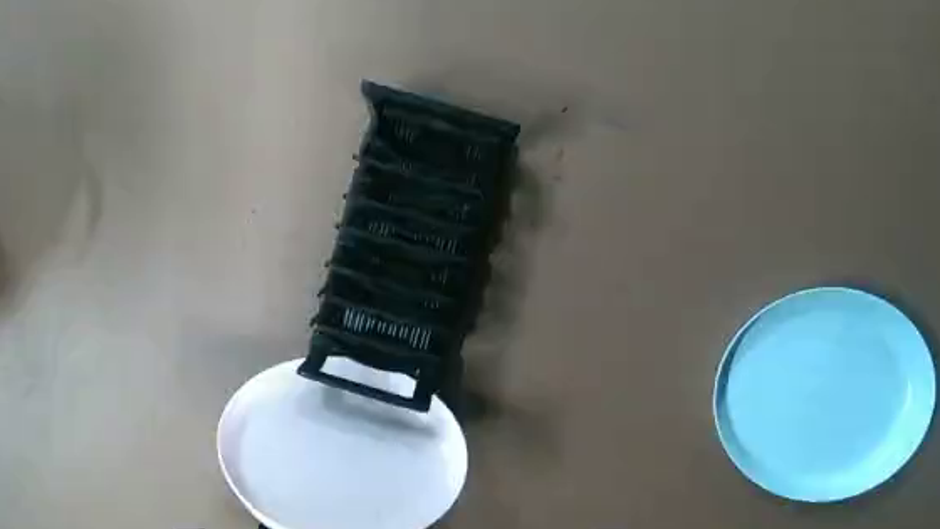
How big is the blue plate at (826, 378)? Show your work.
Physical span ≈ 18.4 cm
Edges: (745, 474), (903, 316)
Span in pixels = sqrt((903 - 745)^2 + (474 - 316)^2) = 223 px
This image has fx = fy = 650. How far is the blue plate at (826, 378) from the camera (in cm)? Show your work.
Depth = focal length * physical span / span in pixels = 650 * 18.4 / 223 = 53.6 cm
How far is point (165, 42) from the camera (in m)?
0.542
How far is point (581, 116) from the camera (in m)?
0.538
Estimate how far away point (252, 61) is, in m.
0.542
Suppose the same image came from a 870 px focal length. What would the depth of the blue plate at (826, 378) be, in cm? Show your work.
Depth = focal length * physical span / span in pixels = 870 * 18.4 / 223 = 71.8 cm
